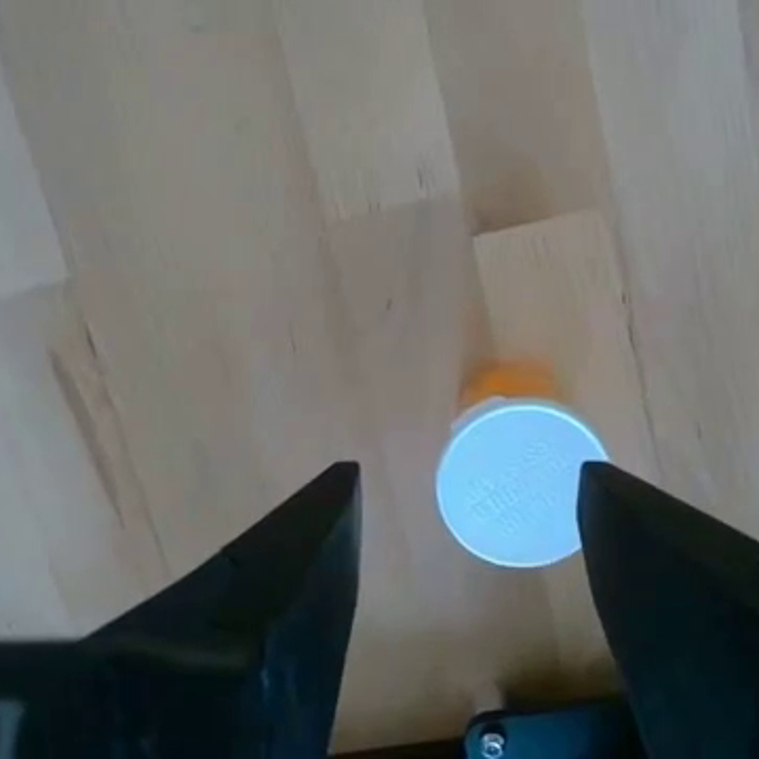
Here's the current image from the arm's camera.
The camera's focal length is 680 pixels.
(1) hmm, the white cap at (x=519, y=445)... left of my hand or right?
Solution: Right.
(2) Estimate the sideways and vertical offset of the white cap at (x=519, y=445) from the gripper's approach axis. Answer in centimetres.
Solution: 1.6 centimetres right; 2.3 centimetres down.
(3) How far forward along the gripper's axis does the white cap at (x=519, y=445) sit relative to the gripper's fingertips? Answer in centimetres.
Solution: About 6.4 centimetres.
